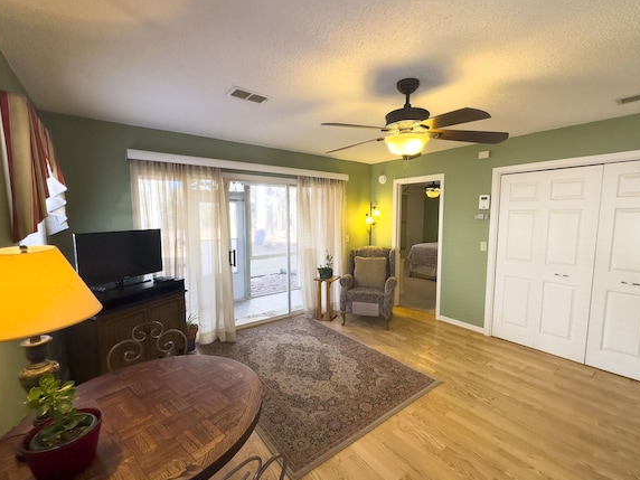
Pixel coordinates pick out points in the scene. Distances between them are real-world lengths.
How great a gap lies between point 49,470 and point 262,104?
2.46 metres

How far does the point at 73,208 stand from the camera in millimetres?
2833

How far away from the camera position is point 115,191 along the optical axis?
300 cm

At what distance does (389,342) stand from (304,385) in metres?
1.32

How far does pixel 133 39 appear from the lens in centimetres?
161

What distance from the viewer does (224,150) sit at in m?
3.62

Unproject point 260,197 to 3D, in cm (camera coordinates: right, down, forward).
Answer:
(-92, -65, 449)

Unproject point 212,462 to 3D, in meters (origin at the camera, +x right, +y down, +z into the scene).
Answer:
(-0.37, 0.77, 0.98)

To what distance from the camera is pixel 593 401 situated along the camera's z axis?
233 cm

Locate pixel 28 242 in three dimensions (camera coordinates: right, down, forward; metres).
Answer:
(-2.09, 0.02, 2.14)

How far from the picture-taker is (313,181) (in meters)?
4.36

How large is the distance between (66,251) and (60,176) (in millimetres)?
922

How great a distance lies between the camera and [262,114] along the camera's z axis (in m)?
2.72

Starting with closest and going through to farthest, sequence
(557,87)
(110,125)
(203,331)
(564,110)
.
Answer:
(557,87) < (564,110) < (110,125) < (203,331)

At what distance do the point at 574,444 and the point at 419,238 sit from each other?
6618 millimetres

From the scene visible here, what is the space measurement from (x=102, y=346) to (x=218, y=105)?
2.20m

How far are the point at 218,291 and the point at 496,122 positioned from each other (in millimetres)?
3637

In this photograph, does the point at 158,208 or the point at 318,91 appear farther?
the point at 158,208

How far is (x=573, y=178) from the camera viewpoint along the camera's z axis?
295 cm

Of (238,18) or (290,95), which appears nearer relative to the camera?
(238,18)

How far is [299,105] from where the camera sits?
248 centimetres

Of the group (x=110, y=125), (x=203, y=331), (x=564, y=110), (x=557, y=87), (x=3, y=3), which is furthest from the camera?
(x=203, y=331)

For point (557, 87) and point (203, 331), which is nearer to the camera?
point (557, 87)
